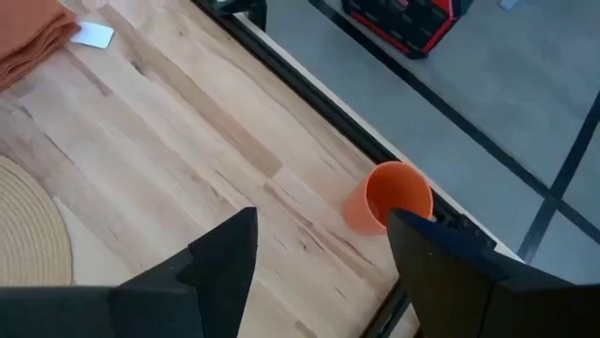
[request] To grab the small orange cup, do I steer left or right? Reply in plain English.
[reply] The side of the gripper that the small orange cup is on is the right.
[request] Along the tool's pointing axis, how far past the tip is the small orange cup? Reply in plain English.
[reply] The gripper's remaining advance to be level with the small orange cup is 25.2 cm.
